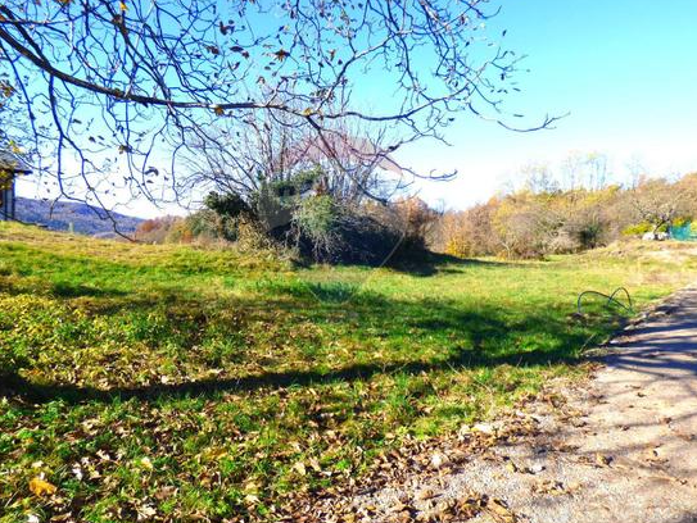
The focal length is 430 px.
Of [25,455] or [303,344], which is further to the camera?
[303,344]

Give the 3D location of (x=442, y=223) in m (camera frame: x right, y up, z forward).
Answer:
(6.40, 2.60, 29.58)

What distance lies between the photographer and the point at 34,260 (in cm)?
971

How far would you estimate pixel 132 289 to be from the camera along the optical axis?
8.25 metres

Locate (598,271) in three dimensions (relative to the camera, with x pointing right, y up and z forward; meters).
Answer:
(11.17, -0.43, 19.55)

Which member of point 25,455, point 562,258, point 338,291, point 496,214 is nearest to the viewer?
point 25,455

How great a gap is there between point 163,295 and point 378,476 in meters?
6.14

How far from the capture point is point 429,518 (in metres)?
2.61

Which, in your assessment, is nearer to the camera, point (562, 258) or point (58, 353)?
point (58, 353)

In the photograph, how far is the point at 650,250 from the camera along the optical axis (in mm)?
24631

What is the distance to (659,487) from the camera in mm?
2909

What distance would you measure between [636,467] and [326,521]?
2.29 m

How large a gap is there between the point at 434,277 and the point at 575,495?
13.3 meters

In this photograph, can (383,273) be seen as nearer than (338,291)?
No

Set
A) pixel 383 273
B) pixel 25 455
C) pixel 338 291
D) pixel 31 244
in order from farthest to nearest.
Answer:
pixel 383 273, pixel 31 244, pixel 338 291, pixel 25 455

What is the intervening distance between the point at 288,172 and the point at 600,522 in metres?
4.38

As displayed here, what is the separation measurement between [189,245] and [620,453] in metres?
13.7

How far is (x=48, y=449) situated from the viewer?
10.1 ft

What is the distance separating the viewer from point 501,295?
11518 mm

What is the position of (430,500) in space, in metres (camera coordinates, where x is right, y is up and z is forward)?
(0.53, -1.57, 2.80)

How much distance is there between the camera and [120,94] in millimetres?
2984

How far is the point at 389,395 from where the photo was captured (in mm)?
4525

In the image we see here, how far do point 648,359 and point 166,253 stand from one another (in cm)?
1239
